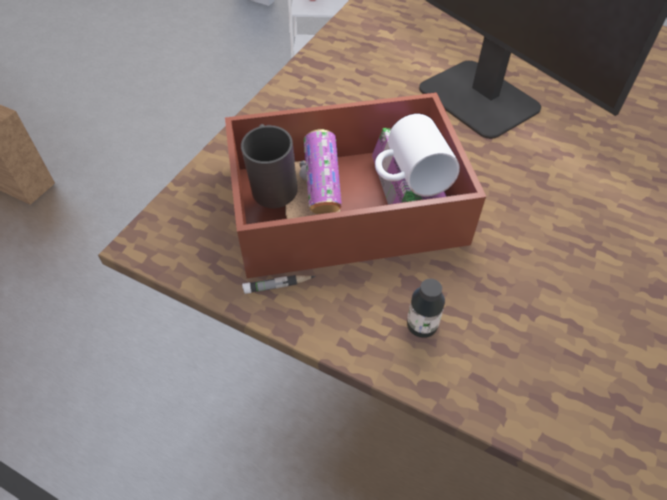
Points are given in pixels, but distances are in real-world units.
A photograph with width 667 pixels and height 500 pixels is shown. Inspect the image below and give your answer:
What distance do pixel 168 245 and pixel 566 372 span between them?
25.86 inches

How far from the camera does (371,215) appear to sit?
2.791ft

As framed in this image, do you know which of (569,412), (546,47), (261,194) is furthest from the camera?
(546,47)

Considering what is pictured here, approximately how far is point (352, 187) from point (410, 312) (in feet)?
1.004

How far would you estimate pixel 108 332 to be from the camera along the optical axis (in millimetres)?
1798

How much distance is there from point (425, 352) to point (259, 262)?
0.949 ft

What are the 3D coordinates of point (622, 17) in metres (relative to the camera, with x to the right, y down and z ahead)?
(0.441, -0.355, 0.865)

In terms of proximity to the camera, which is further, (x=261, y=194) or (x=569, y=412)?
(x=261, y=194)

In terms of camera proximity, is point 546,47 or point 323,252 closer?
point 323,252

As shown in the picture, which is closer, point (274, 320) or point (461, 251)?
point (274, 320)

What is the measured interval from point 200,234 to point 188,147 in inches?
57.41

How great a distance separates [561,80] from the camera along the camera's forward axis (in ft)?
3.310

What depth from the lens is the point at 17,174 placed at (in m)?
2.024

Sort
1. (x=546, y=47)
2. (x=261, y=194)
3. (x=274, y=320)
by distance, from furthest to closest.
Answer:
(x=546, y=47), (x=261, y=194), (x=274, y=320)

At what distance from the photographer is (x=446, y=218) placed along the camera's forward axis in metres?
0.891

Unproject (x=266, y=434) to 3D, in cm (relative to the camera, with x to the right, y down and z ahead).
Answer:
(-18.9, 52.1, 159.9)

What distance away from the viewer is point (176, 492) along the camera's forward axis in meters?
1.504

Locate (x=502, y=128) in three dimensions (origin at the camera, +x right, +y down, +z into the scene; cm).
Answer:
(33.7, -24.2, 113.0)

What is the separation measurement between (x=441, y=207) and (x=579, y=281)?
0.866 ft

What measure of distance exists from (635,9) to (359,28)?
676mm

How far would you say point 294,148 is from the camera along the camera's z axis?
1.051m

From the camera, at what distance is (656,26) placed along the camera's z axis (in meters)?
0.831

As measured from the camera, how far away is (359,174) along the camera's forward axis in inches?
41.72
